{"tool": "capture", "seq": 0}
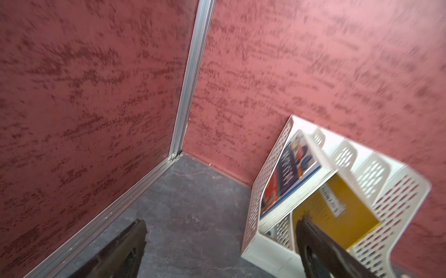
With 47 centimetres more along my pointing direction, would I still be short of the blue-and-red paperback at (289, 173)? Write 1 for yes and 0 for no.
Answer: 0
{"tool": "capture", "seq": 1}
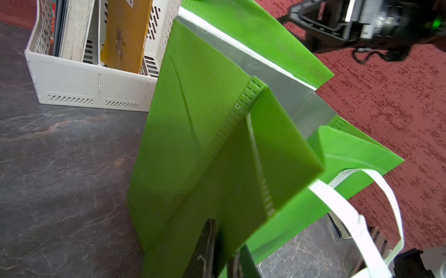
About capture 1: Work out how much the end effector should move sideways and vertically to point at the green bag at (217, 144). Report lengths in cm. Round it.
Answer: 0 centimetres to the left, 3 centimetres up
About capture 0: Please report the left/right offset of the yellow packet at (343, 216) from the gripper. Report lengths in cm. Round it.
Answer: 23 centimetres to the right
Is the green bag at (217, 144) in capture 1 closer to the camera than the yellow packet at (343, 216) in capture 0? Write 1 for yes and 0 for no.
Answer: 1
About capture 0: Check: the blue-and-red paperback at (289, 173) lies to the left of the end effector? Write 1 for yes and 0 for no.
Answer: 0
